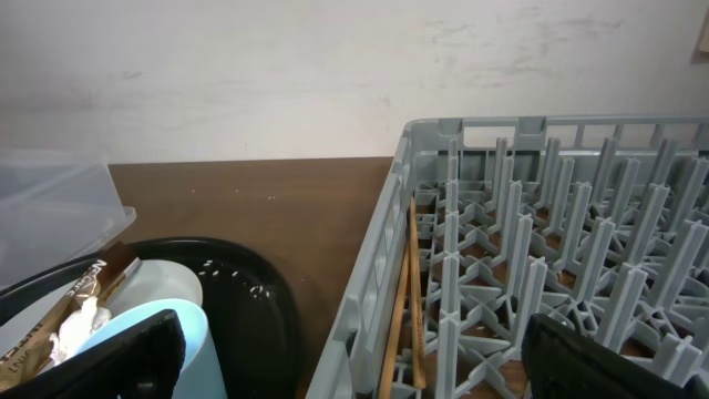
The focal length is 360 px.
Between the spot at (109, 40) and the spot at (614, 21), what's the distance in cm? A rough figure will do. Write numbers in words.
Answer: Seventy-nine centimetres.
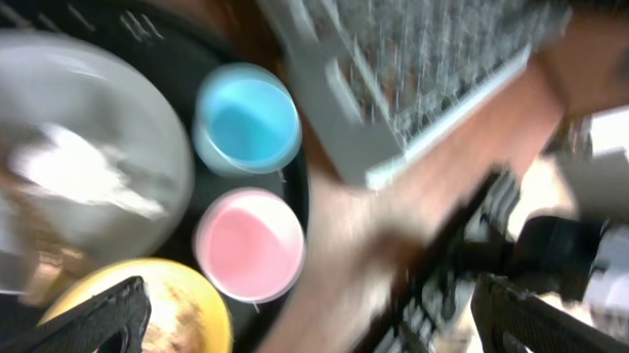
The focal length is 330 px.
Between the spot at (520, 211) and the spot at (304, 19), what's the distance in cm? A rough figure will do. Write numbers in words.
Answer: Forty-seven centimetres.
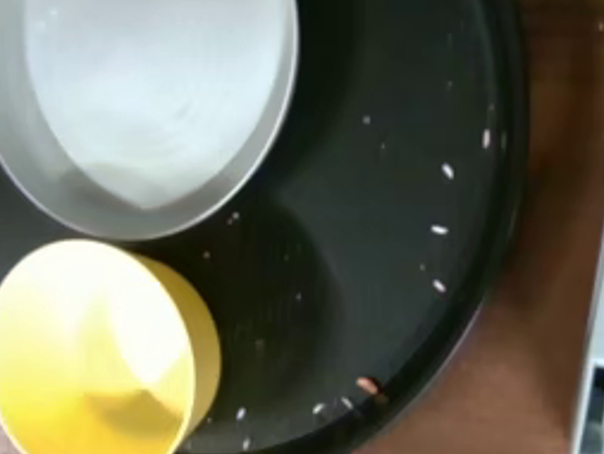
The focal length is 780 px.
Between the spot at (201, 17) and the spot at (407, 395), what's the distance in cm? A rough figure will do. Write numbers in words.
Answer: Twenty-one centimetres.
